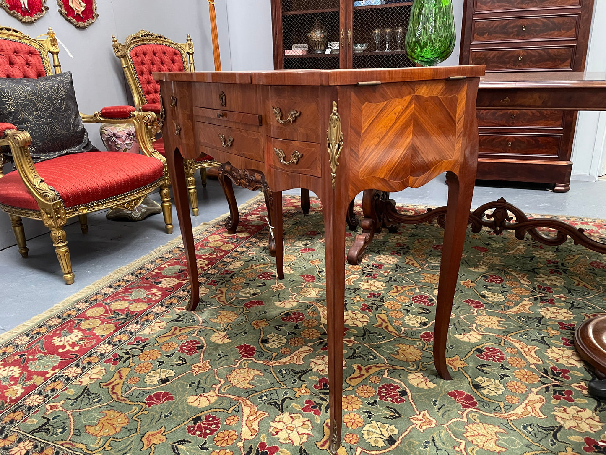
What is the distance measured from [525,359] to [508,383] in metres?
0.17

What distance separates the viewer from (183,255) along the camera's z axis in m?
2.62

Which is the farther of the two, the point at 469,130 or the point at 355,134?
the point at 469,130

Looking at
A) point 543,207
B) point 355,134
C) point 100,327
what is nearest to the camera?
point 355,134

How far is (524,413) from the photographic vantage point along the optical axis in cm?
135

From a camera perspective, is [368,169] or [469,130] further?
[469,130]

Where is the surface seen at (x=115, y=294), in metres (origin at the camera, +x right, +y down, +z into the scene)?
(-0.94, 0.33, 2.18)

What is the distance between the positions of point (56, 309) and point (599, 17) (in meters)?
4.53

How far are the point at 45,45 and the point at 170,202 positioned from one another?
127cm

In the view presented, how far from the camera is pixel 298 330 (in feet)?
5.98

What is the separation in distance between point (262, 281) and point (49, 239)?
1707 mm

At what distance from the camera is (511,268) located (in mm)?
2328

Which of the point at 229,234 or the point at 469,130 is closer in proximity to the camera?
the point at 469,130

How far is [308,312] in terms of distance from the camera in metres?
1.96

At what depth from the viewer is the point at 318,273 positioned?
233cm

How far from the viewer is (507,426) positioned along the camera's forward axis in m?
1.30

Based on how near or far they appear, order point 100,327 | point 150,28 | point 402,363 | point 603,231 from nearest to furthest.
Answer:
1. point 402,363
2. point 100,327
3. point 603,231
4. point 150,28

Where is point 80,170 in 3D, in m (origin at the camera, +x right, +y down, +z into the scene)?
(-1.22, -0.31, 2.38)

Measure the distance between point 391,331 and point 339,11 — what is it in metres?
3.50

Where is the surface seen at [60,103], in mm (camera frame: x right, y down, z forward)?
(-1495, -762, 2678)

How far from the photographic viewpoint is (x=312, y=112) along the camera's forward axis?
1016 mm

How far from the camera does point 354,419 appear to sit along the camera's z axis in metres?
1.35

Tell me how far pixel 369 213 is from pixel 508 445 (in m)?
1.41
